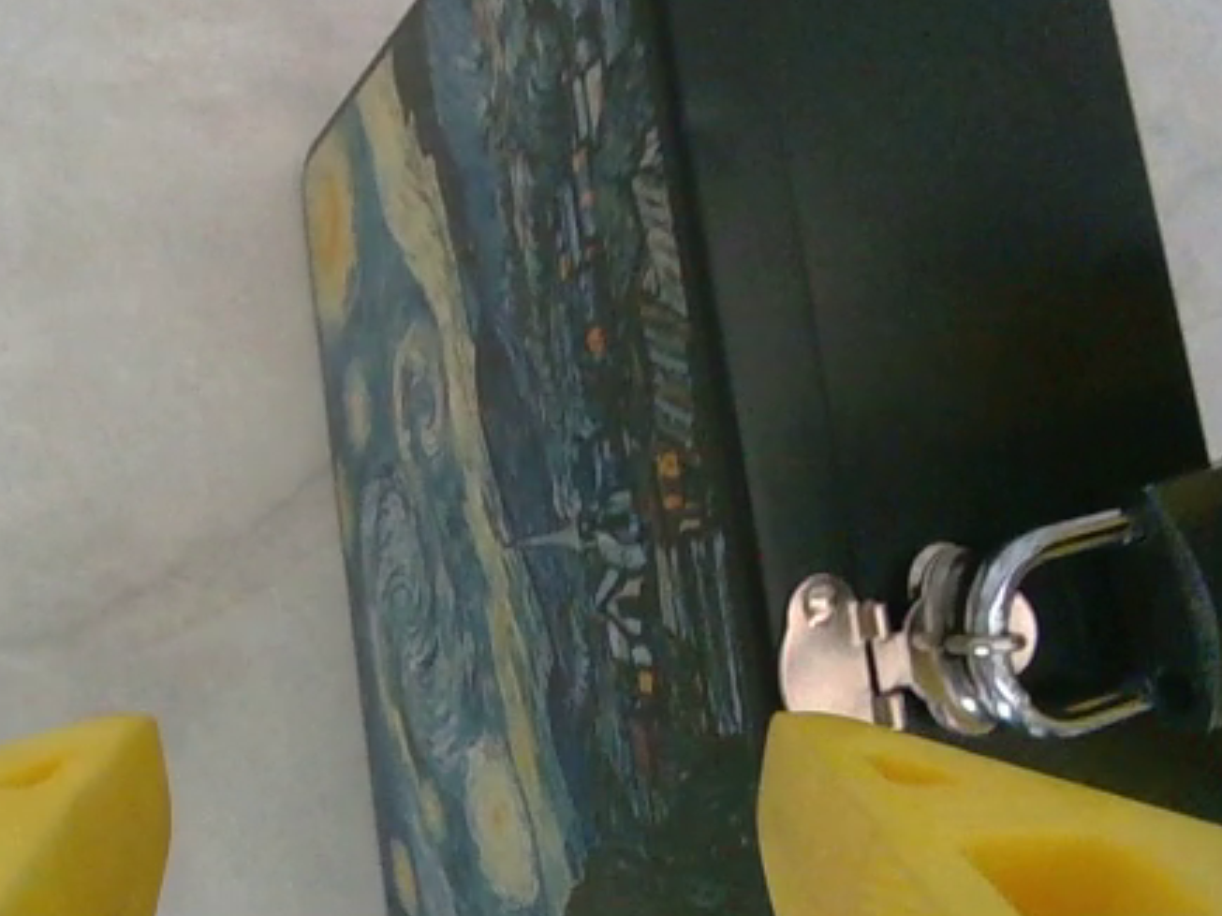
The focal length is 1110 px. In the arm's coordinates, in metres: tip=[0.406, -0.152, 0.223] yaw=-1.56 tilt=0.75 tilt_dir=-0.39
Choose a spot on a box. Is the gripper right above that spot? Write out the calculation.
Box: pixel (891, 184)
Spot straight below the gripper: (188, 666)
Error right in the image ≈ 0.067 m
Error up in the image ≈ 0.068 m
Image right, in the arm's axes = (cos(yaw), sin(yaw)) = (cos(-1.56), sin(-1.56)) = (0.011, -1.000)
Image up, in the arm's axes = (-sin(yaw), cos(yaw)) = (1.000, 0.011)
Move = error right × image right + error up × image up = 0.067 × (0.011, -1.000) + 0.068 × (1.000, 0.011) = (0.069, -0.066) m
Target = tip + move = (0.406, -0.152) + (0.069, -0.066) = (0.475, -0.218) m
Distance to move = √(0.069² + (-0.066)²) = 0.095 m
Lined up (within 0.02 m)? 0.095 ≥ 0.02, so no
